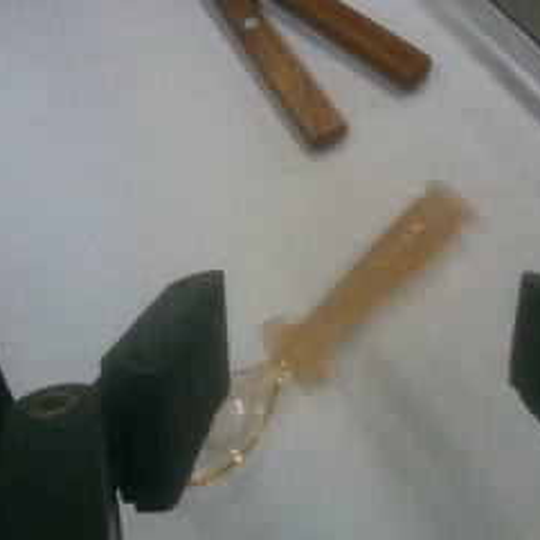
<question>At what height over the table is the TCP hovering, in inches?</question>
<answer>Approx. 2.3 in.</answer>
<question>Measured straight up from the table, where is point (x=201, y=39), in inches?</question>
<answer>Approx. 0.0 in.</answer>
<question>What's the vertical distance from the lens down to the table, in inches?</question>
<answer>Approx. 6.6 in.</answer>
